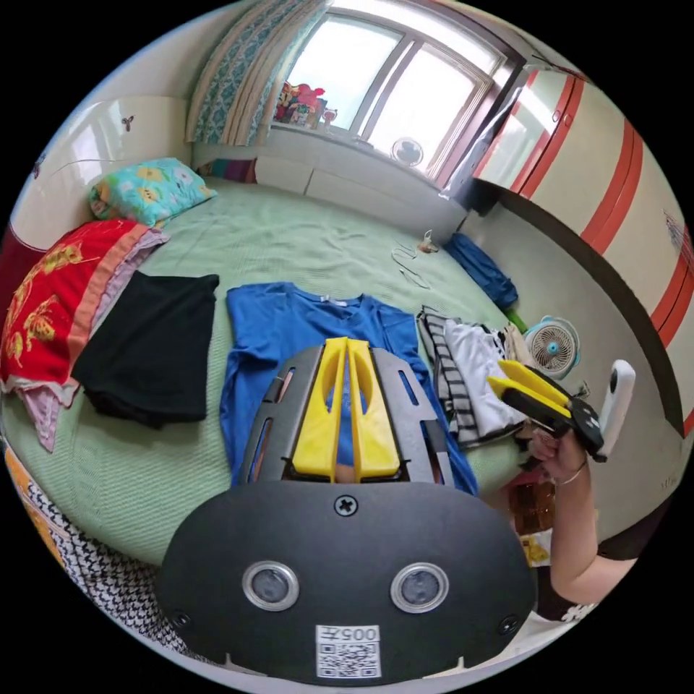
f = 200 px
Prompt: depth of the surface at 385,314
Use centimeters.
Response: The depth is 61.6 cm.

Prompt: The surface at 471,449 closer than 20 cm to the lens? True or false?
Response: False

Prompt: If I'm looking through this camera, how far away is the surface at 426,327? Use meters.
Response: Approximately 0.641 m.

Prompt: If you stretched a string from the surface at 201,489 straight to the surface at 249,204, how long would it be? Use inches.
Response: About 49.3 in apart.

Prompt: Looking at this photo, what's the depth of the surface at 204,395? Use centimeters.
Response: The camera is 28.2 cm from the surface at 204,395.

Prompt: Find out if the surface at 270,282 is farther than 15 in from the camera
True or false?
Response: True

